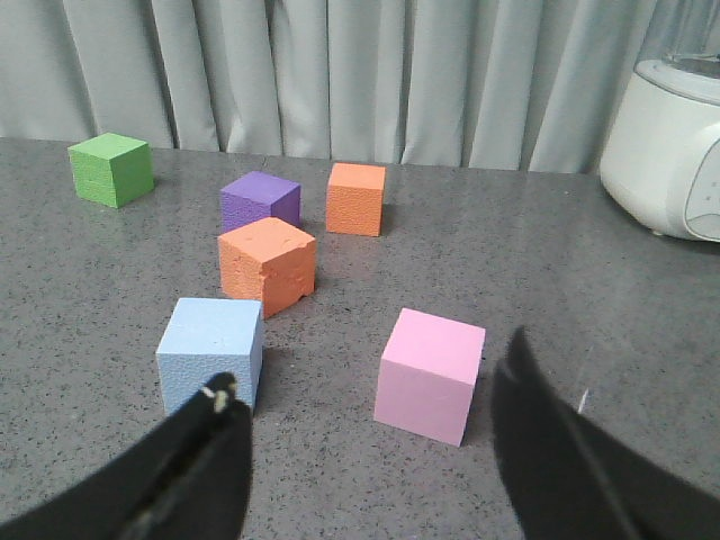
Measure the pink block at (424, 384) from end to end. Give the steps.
Physical size: about 8.1 cm
Edge pixels: (413, 432), (441, 319)
Apparent size = sqrt((441 - 413)^2 + (432 - 319)^2) = 116 px
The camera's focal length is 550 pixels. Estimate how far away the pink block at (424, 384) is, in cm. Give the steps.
Depth = focal length * physical size / apparent size = 550 * 8.1 / 116 = 38.4 cm
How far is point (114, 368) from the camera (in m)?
0.421
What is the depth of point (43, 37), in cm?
72.0
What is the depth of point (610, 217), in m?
0.699
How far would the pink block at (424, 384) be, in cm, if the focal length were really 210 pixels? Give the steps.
Depth = focal length * physical size / apparent size = 210 * 8.1 / 116 = 14.7 cm
